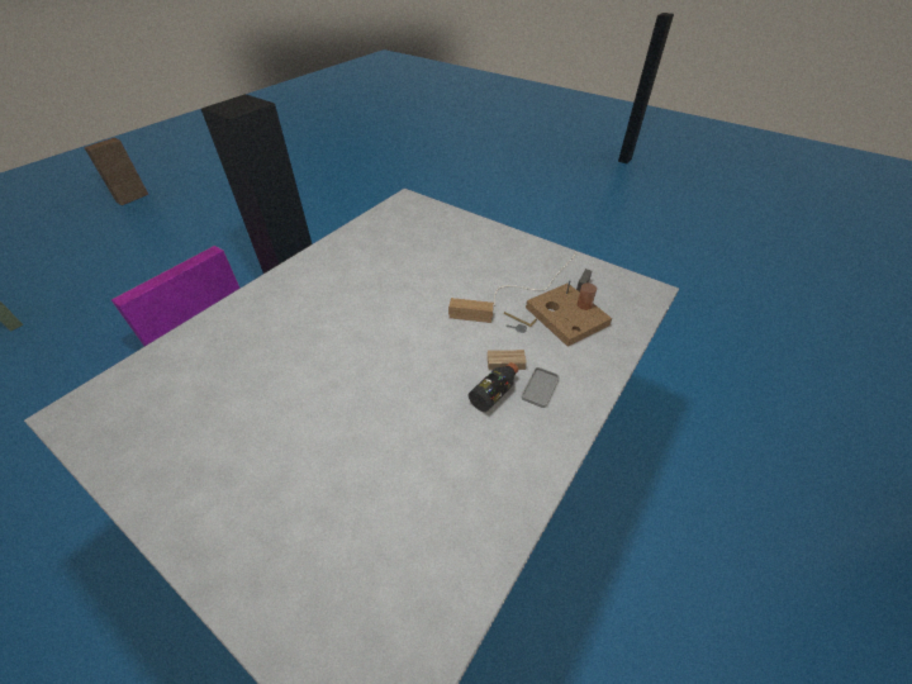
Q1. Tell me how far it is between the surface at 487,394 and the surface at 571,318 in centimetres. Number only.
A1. 35.9

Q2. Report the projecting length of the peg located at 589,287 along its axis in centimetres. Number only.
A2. 6.0

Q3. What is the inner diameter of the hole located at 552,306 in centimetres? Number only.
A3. 3.8

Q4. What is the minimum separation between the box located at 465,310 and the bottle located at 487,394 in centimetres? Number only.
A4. 17.3

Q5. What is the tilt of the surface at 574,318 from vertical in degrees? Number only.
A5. 90

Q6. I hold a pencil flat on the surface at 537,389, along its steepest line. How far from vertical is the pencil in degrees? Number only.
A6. 90

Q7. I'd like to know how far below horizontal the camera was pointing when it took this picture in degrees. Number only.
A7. 46

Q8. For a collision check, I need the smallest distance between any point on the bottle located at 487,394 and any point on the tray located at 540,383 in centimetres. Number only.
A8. 2.6

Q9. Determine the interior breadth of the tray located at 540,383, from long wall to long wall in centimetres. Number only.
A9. 5.6

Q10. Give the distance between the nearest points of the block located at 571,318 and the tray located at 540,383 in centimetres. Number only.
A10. 10.7

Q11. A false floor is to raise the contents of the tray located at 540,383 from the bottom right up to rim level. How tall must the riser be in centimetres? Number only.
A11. 0.8

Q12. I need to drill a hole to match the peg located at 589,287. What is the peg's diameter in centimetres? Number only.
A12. 4.0

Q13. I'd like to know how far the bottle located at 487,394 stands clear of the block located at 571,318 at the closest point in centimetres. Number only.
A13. 17.3

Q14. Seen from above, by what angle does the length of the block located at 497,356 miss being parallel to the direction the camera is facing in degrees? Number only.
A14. 88

